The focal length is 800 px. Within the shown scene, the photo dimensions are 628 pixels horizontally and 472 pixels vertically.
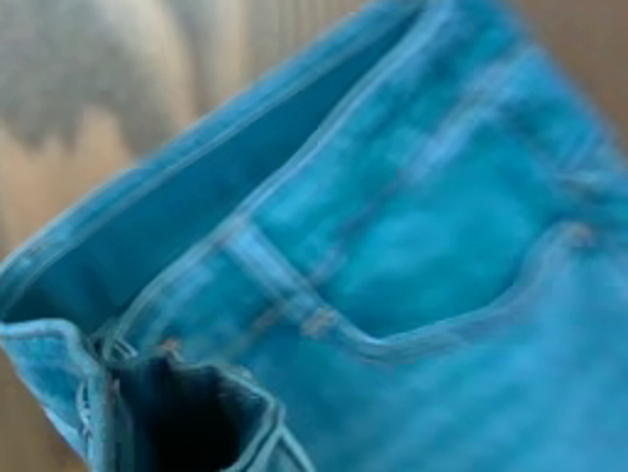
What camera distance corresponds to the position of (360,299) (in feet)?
0.971

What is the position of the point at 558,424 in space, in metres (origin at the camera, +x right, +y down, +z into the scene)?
(0.092, 0.073, 0.324)

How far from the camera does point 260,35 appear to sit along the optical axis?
0.287 m

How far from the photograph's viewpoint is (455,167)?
0.305 metres

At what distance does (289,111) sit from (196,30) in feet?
0.141

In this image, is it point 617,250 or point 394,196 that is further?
point 617,250

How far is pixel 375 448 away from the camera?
30.3 centimetres

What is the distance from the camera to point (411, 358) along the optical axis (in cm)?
30.4

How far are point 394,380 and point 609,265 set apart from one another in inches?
3.68

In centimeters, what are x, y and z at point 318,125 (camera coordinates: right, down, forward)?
(0.0, -3.8, 28.8)

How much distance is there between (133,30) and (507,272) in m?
0.163

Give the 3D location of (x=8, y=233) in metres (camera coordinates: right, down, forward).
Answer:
(-0.108, -0.001, 0.268)

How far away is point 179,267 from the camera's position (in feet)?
0.889

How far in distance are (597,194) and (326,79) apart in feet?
0.364

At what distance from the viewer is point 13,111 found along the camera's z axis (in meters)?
0.265

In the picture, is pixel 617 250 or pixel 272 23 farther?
pixel 617 250

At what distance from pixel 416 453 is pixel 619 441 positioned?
3.27 inches

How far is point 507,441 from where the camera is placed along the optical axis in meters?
0.319

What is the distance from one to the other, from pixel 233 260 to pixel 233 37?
0.256 ft

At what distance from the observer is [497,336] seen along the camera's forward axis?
315 mm
